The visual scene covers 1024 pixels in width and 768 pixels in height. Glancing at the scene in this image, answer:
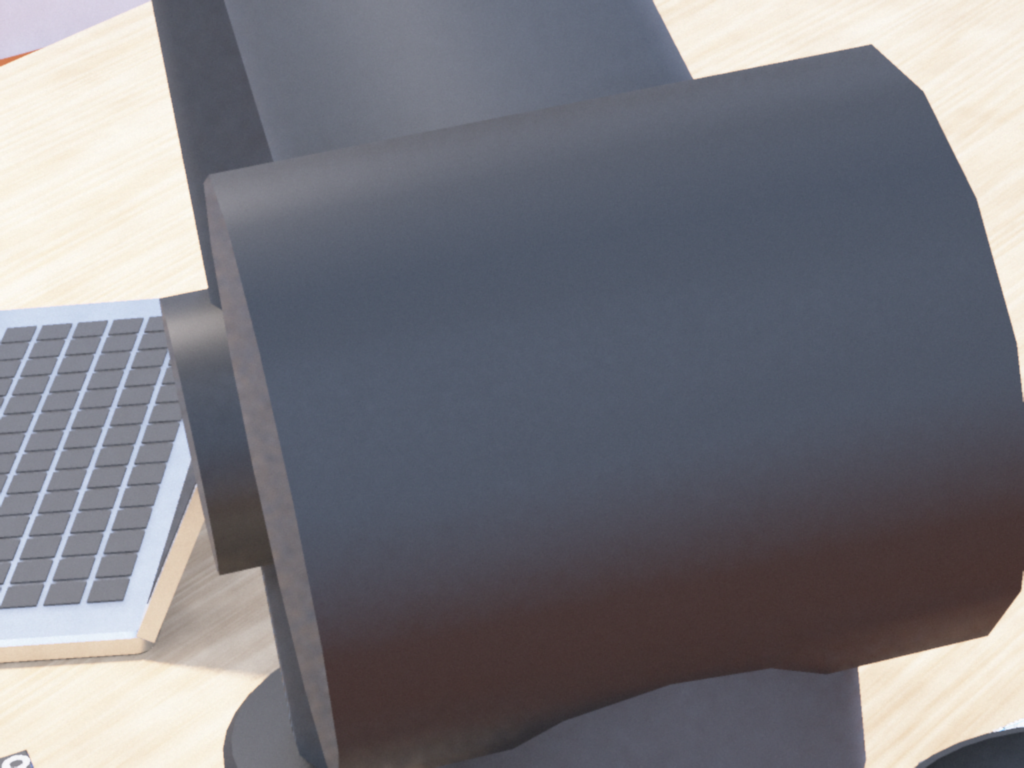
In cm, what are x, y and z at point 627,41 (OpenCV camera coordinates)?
(1.9, -5.7, 41.7)

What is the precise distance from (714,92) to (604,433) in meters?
0.065

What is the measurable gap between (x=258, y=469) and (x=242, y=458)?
39.1cm

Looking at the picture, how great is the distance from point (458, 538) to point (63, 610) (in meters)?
0.739

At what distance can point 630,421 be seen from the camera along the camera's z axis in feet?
1.148

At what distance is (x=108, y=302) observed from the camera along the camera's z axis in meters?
1.315

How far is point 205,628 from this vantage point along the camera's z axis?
1058 millimetres

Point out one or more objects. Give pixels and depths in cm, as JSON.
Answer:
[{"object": "laptop", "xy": [90, 481], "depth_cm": 115.1}]

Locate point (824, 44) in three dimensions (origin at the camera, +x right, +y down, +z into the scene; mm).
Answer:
(195, -212, 1548)

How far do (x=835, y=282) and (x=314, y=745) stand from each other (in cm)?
57.6

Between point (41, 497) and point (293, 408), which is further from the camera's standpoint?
point (41, 497)

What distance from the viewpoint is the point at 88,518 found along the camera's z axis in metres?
1.122

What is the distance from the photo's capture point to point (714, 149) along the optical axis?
368mm

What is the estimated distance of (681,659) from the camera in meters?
0.369

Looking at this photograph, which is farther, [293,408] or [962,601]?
[962,601]

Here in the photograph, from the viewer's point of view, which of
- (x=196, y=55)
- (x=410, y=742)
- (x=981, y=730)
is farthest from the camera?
(x=981, y=730)

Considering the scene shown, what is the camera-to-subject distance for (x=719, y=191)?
36.3cm

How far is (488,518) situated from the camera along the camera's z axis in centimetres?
34.9
